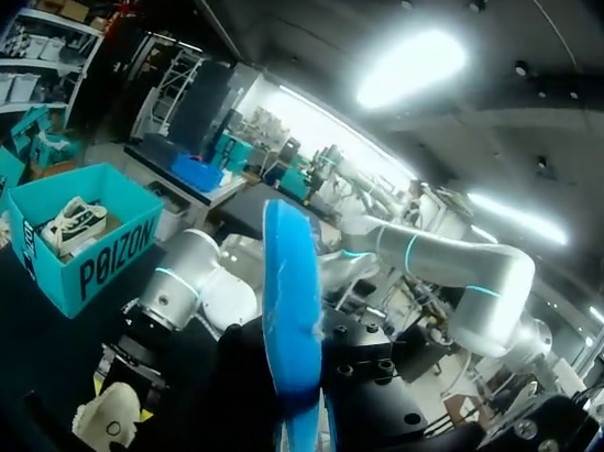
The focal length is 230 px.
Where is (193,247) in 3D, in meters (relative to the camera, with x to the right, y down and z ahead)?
(-0.204, 0.044, 0.405)

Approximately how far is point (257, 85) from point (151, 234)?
382.8 centimetres

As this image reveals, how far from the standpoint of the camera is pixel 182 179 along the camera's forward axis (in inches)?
45.77

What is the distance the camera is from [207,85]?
1370mm

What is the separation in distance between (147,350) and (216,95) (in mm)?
1624

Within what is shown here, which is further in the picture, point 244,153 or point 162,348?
point 244,153

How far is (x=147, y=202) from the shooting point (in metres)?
0.583

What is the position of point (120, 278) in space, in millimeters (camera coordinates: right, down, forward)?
(-487, 153, 479)

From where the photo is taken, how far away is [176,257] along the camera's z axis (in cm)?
38.1

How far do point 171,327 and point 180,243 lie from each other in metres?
0.162

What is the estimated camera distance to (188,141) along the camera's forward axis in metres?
1.445

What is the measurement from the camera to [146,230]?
0.561 m

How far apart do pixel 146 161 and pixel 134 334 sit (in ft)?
3.654

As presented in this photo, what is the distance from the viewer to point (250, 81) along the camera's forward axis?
11.389ft

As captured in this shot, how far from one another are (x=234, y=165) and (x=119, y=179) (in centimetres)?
114.2

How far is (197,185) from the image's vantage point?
122.1 centimetres

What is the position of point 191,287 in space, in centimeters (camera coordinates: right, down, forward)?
(-19.2, 11.1, 37.0)

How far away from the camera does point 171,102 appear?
2720mm

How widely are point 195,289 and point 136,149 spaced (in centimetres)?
121.4
